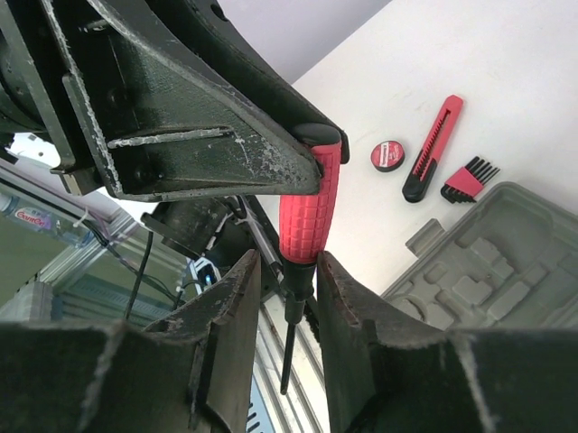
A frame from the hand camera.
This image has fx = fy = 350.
**Question:** Would the round red disc sit on the right once the photo is rotated through 180 degrees?
**Answer:** No.

**Question:** Looking at a transparency of this image from its reverse side, is the round red disc to the right or left?
**Answer:** Left.

